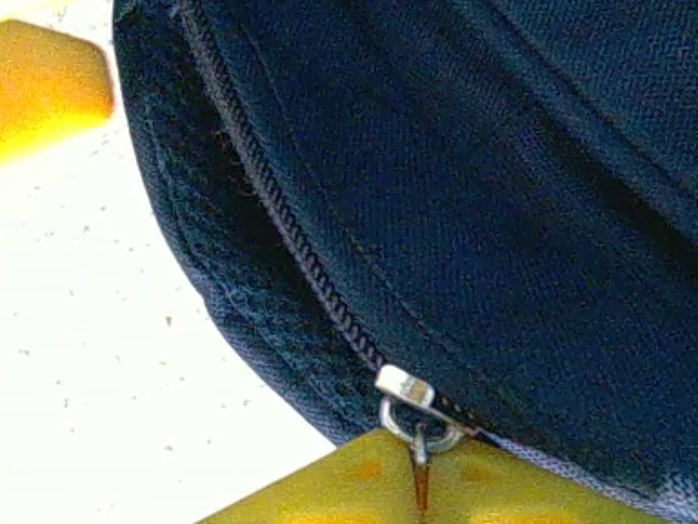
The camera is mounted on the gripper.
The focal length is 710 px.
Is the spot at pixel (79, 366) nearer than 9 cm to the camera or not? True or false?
false

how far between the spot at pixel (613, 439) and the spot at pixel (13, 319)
~20.5 cm

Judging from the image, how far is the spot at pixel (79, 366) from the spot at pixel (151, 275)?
~3.8 cm

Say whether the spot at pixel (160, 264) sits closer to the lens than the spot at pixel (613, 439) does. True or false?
false

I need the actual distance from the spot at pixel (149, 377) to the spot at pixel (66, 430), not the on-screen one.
~3.5 cm

